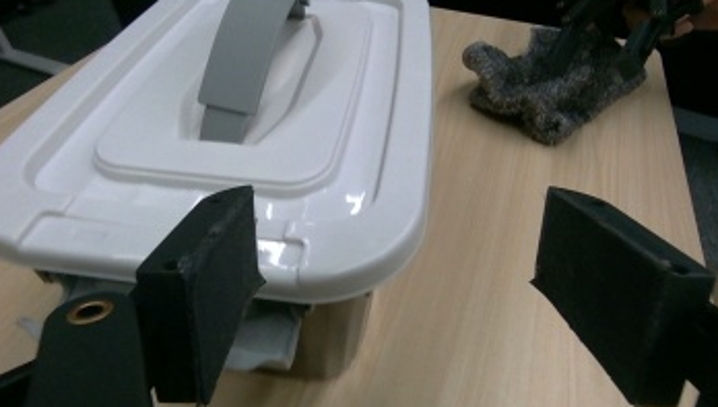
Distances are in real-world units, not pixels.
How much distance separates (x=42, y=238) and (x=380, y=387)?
17.8 centimetres

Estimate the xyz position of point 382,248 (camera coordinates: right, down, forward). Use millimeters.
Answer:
(8, 14, 143)

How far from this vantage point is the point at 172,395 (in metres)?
0.073

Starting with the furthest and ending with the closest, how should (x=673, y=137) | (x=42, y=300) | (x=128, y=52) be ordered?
1. (x=673, y=137)
2. (x=42, y=300)
3. (x=128, y=52)

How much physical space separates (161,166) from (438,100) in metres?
0.319

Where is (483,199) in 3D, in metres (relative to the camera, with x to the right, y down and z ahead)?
(0.096, -0.003, 0.346)

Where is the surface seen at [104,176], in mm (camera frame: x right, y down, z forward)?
(-99, -10, 172)

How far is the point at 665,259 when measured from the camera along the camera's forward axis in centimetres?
7.0

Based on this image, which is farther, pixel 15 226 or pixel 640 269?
pixel 15 226

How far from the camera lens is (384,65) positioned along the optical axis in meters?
0.234

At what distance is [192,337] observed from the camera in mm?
69

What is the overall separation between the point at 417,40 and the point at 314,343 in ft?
0.544

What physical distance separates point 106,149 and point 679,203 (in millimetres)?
388

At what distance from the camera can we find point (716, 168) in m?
1.361

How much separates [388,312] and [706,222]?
1315 mm

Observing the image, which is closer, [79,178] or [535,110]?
[79,178]

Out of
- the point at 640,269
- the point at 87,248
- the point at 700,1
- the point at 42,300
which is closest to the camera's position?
the point at 640,269

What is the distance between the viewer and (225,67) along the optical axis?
0.178 m

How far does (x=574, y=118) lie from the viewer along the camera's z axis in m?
0.396

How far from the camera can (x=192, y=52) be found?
0.772 ft

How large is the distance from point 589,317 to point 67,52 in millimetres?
2246

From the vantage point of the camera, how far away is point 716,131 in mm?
1389

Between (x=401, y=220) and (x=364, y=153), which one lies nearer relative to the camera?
(x=401, y=220)
